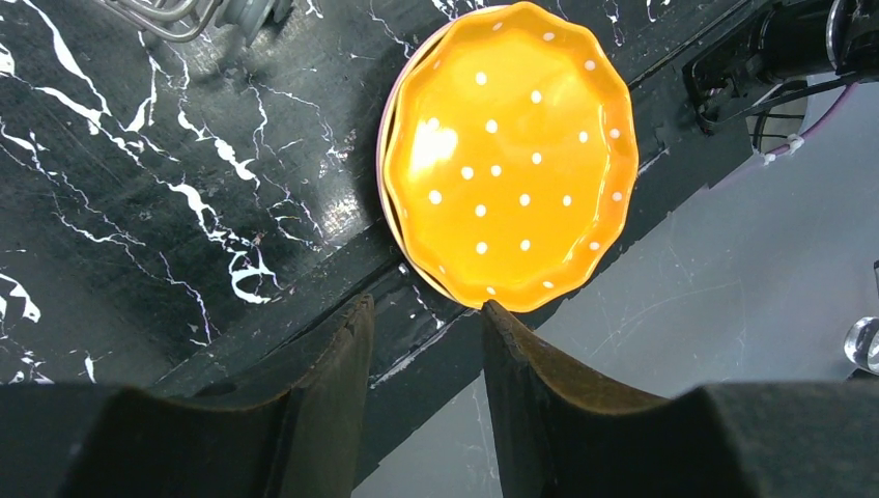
Input: How far away is the orange dotted plate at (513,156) from the hand's fingertips, in cm? Digits only.
Output: 18.4
